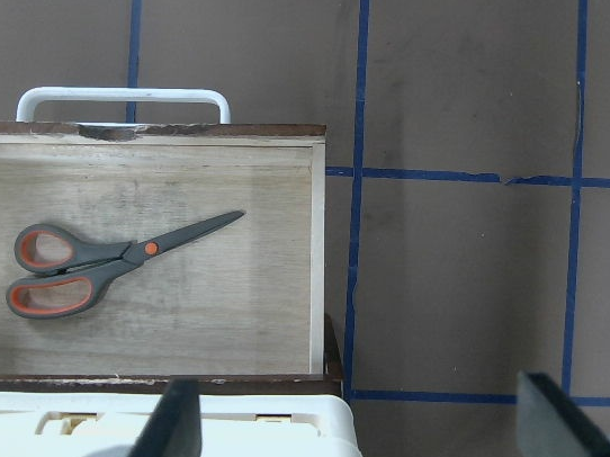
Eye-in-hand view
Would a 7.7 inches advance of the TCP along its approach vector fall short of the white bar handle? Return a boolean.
True
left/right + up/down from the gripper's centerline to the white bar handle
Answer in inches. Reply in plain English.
Move the gripper 9.4 inches left and 4.4 inches up.
